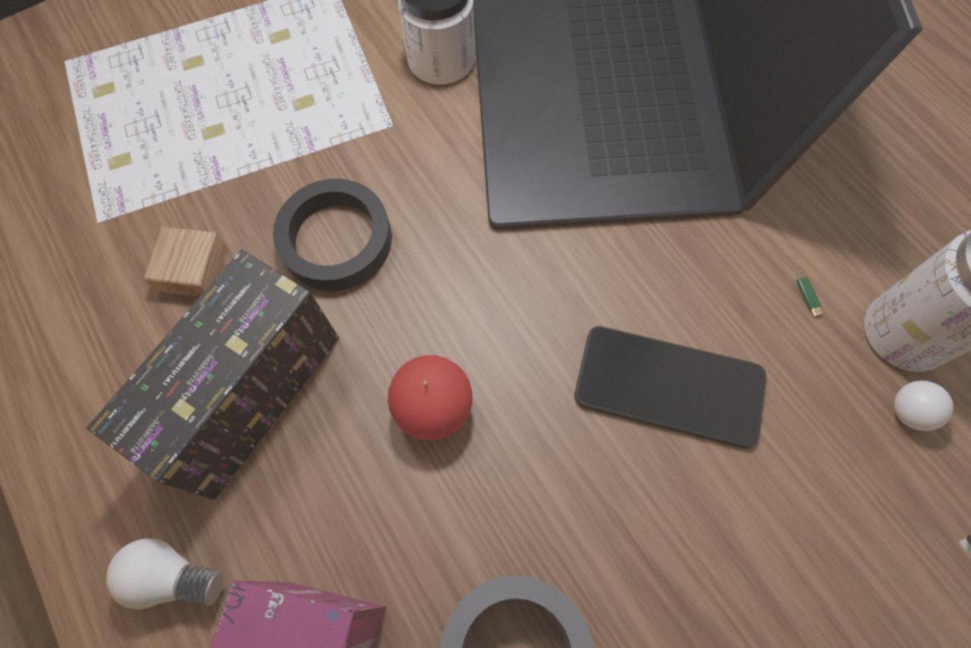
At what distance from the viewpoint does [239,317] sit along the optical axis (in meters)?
0.50

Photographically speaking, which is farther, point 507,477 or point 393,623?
point 507,477

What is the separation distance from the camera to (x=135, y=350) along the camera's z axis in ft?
1.95

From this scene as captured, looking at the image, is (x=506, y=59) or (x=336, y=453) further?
(x=506, y=59)

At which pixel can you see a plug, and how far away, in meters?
(809, 296), 0.596 meters

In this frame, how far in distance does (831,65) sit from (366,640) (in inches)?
20.86

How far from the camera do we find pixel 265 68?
70.7cm

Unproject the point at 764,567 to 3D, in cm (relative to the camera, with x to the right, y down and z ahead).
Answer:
(21.5, 18.8, 52.1)

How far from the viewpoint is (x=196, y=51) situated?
0.72 meters

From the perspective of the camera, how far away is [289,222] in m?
0.61

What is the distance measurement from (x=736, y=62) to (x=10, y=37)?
75.6 centimetres

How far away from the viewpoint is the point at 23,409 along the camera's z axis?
577 millimetres

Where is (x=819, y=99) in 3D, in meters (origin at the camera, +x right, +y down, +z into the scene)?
(0.253, -0.170, 0.512)

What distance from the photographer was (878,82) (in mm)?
687

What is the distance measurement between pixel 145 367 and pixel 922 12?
2.727 ft

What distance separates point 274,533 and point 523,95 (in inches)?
18.30

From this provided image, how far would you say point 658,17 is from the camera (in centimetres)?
70.8

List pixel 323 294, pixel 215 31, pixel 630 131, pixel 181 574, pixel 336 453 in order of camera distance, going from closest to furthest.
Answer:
1. pixel 181 574
2. pixel 336 453
3. pixel 323 294
4. pixel 630 131
5. pixel 215 31
